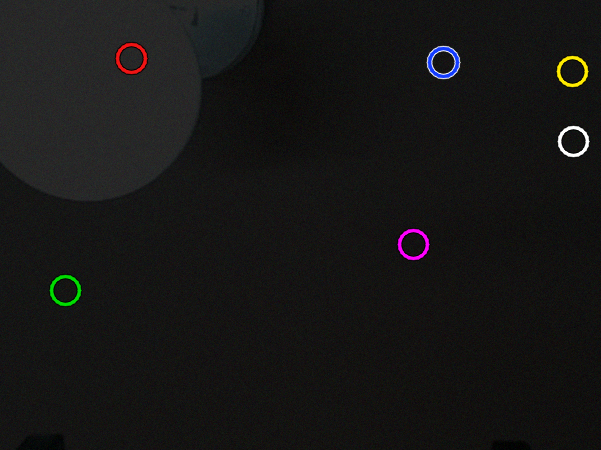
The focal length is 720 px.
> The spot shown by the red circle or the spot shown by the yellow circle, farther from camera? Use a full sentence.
Depth comparison of the spot shown by the red circle and the spot shown by the yellow circle: the farther is the spot shown by the yellow circle.
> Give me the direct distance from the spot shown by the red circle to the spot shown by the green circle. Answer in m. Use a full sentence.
The spot shown by the red circle and the spot shown by the green circle are 0.325 m apart.
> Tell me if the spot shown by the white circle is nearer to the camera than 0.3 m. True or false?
False.
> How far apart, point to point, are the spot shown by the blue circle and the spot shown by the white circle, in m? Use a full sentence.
Measured in 3D, the distance from the spot shown by the blue circle to the spot shown by the white circle is 0.123 m.
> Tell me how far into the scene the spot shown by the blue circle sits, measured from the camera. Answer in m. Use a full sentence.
The camera sees the spot shown by the blue circle at a depth of 0.561 m.
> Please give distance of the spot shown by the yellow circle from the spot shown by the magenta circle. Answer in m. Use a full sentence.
The spot shown by the yellow circle and the spot shown by the magenta circle are 0.185 m apart.
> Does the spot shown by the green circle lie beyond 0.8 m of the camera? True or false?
False.
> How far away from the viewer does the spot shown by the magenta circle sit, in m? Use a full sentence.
The spot shown by the magenta circle is at a depth of 0.596 m.
